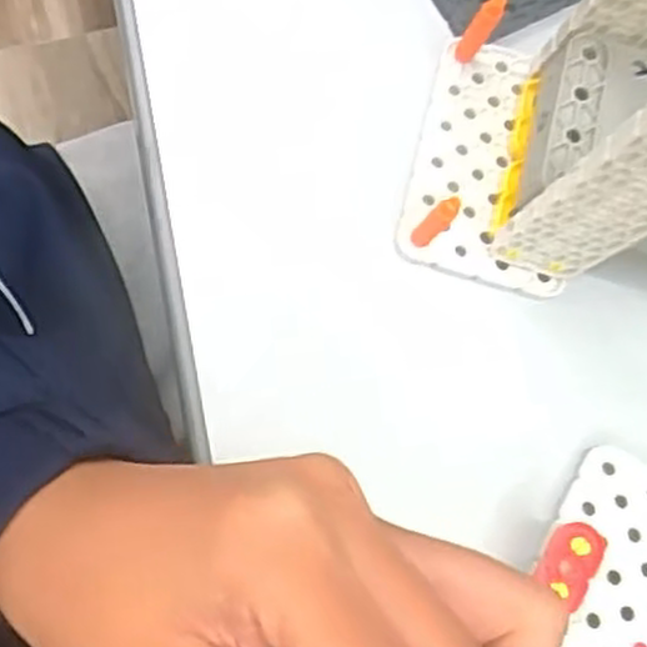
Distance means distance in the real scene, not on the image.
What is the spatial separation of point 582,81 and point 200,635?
0.555 feet

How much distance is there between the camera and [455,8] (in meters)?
0.294

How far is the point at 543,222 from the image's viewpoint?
0.247 metres

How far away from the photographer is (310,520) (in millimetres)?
178

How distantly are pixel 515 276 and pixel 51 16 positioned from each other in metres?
0.783

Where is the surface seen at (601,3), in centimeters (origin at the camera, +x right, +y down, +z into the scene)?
(7.1, -8.3, 24.2)

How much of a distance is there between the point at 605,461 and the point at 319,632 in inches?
5.06

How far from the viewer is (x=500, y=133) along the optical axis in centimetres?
28.7

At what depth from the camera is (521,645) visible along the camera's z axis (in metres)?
0.197

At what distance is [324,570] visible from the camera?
0.174m

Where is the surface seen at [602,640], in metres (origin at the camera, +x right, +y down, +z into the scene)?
(0.070, 0.080, 0.260)

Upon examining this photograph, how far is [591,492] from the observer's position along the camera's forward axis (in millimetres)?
270

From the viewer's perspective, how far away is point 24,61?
0.919 metres

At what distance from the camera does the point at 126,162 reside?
17.51 inches

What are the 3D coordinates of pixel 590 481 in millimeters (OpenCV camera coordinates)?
(72, 42, 270)

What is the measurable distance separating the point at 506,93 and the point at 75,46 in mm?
738
